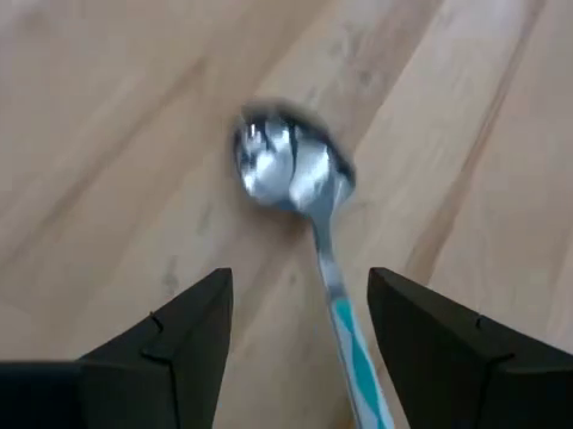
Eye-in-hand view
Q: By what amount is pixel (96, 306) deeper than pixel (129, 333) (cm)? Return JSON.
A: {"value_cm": 5}
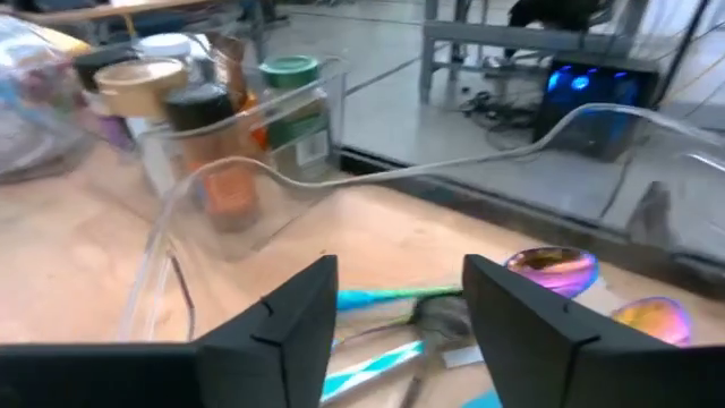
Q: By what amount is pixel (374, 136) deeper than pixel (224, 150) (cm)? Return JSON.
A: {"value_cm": 206}
